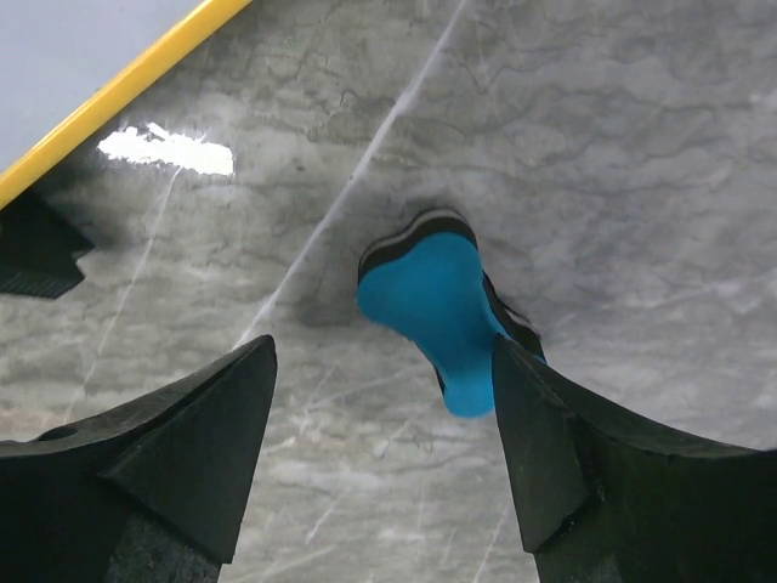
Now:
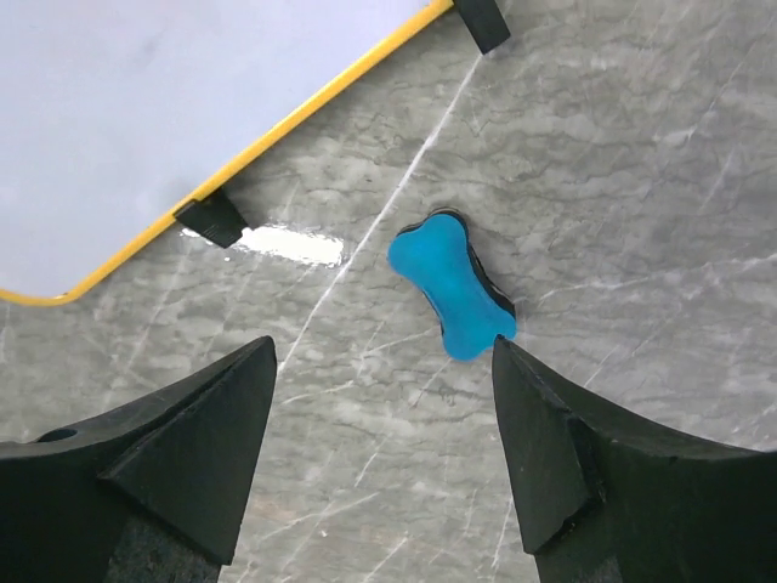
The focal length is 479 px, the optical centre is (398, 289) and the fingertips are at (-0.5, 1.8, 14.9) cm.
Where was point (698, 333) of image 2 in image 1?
[742, 350]
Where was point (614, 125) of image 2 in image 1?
[700, 77]
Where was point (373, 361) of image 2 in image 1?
[322, 414]
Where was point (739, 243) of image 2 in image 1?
out of view
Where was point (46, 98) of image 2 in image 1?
out of view
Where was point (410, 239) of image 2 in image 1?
[394, 273]
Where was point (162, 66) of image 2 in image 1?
out of view
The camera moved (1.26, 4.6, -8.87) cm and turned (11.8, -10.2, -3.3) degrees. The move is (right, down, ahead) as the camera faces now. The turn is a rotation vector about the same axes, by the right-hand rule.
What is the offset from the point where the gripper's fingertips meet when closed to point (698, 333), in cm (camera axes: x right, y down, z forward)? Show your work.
In image 1: (742, 350)
Lens distortion: small
With the camera's turn undone = (742, 350) rotated by (-11.8, 10.2, 3.3) degrees = (912, 503)
Shift in x = 912 - 698 = 214 px
Pixels from centre = 912 - 398 = 514 px
Depth = (focal length * move right - pixels from centre * move ahead) / shift = (479 * 1.26 - 514 * (-8.87)) / 214 = (603.54 - (-4559.18)) / 214 = 5162.72 / 214 = 24.1 cm
Right of the camera: about 15.3 cm
Down from the camera: about 2.3 cm
From the fingertips = (right, down, depth) - fingertips = (15.3, 2.3, 24.1) - (-0.5, 1.8, 14.9) = (15.8, 0.5, 9.2) cm
Would closing now pinch that exact spot? no
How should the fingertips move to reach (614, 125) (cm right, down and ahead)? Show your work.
In image 1: (700, 77)
Lens distortion: small
With the camera's turn undone = (700, 77) rotated by (-11.8, 10.2, 3.3) degrees = (819, 187)
Shift in x = 819 - 614 = 205 px
Pixels from centre = 819 - 398 = 421 px
Depth = (focal length * move right - pixels from centre * move ahead) / shift = (479 * 1.26 - 421 * (-8.87)) / 205 = (603.54 - (-3734.27)) / 205 = 4337.81 / 205 = 21.2 cm
Right of the camera = (x - centre x) * depth / focal length = (614 - 398) * 21.2 / 479 = 9.6 cm
Down from the camera = (y - centre y) * depth / focal length = (125 - 289) * 21.2 / 479 = -7.3 cm
From the fingertips = (right, down, depth) - fingertips = (9.6, -7.3, 21.2) - (-0.5, 1.8, 14.9) = (10.1, -9.1, 6.3) cm
Would closing now pinch that exact spot? no
